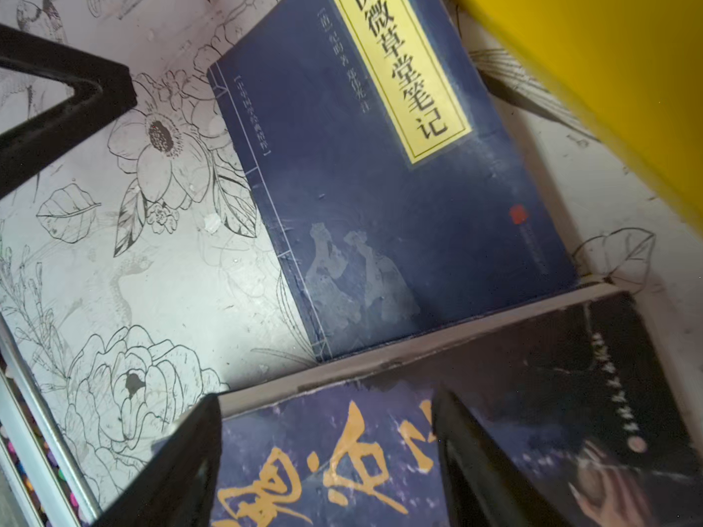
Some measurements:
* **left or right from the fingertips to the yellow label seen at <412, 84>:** right
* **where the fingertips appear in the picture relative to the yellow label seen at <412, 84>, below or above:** below
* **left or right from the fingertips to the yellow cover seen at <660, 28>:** right
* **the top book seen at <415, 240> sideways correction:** right: 4.6 cm
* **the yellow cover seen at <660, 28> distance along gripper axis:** 9.9 cm
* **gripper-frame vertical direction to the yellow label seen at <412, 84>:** up
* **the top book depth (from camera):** 16.5 cm
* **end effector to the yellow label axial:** 10.6 cm
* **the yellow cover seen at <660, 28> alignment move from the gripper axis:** right: 14.5 cm, then up: 9.2 cm
